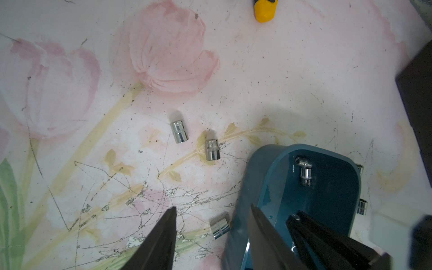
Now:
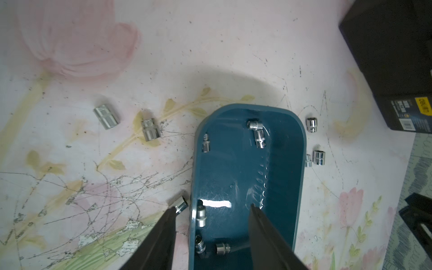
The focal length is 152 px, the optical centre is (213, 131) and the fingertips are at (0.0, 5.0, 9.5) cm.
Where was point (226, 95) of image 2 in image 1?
[281, 128]
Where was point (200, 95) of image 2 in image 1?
[258, 124]
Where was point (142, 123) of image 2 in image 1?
[207, 143]
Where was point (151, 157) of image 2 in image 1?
[205, 175]
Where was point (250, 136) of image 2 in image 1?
[296, 171]
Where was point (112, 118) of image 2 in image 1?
[184, 134]
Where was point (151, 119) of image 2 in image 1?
[215, 141]
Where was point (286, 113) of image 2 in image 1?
[345, 160]
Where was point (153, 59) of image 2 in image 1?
[225, 85]
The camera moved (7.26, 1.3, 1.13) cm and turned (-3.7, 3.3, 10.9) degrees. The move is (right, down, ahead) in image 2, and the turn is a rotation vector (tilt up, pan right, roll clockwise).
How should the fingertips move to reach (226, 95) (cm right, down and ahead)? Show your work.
Match in image 1: (281, 128)
Lens distortion: small
Corrected for the turn = (281, 128) rotated by (3.7, -3.3, -10.9) degrees = (268, 107)
Disparity in x = 268 - 226 = 42 px
Pixels from centre = 268 - 213 = 55 px
Depth = (focal length * move right - pixels from centre * move ahead) / disparity = (152 * 7.26 - 55 * 1.13) / 42 = (1103.52 - 62.15) / 42 = 1041.37 / 42 = 24.8 cm
Right of the camera ~ 2.3 cm
Down from the camera ~ -5.5 cm
Offset = (right, down, depth) - fingertips = (2.3, -5.5, 24.8) - (0.0, 5.0, 9.5) = (2.3, -10.5, 15.3) cm
Between the fingers? no
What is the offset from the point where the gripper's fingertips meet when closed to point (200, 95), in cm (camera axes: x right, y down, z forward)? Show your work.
Match in image 1: (258, 124)
Lens distortion: small
Corrected for the turn = (258, 124) rotated by (3.7, -3.3, -10.9) degrees = (246, 107)
Disparity in x = 246 - 200 = 46 px
Pixels from centre = 246 - 213 = 33 px
Depth = (focal length * move right - pixels from centre * move ahead) / disparity = (152 * 7.26 - 33 * 1.13) / 46 = (1103.52 - 37.29) / 46 = 1066.23 / 46 = 23.2 cm
Right of the camera ~ -1.9 cm
Down from the camera ~ -5.1 cm
Offset = (right, down, depth) - fingertips = (-1.9, -5.1, 23.2) - (0.0, 5.0, 9.5) = (-1.9, -10.1, 13.7) cm
Between the fingers? no
